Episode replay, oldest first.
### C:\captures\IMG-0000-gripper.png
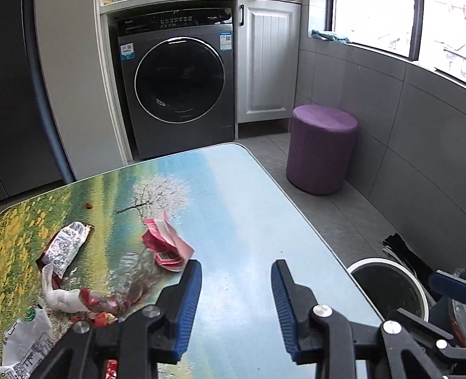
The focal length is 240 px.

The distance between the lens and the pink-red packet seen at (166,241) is 26.0 cm.
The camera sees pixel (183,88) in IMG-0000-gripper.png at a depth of 116.5 cm.
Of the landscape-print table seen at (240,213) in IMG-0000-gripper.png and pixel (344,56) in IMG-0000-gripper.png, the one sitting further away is pixel (344,56) in IMG-0000-gripper.png.
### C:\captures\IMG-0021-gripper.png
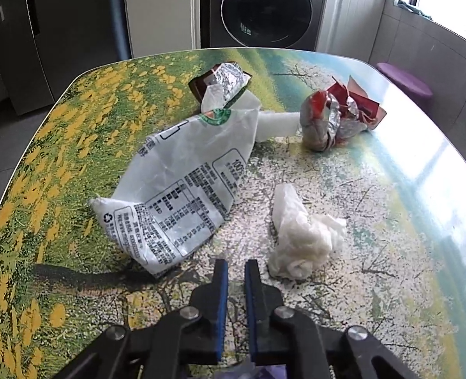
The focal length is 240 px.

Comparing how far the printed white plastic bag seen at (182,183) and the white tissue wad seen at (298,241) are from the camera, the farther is the printed white plastic bag.
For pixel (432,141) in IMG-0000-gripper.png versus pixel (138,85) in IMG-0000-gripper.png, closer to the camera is pixel (432,141) in IMG-0000-gripper.png.
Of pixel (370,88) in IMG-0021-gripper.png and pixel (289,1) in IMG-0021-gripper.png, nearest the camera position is pixel (370,88) in IMG-0021-gripper.png.
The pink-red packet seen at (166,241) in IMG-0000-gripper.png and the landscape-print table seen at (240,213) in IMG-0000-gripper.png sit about 11.5 cm from each other.
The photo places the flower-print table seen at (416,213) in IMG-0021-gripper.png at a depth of 16.1 cm.
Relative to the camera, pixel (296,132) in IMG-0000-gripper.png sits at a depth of 99.8 cm.
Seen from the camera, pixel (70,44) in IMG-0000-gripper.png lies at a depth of 76.3 cm.
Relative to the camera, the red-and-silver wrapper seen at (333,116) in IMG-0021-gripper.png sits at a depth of 20.2 cm.
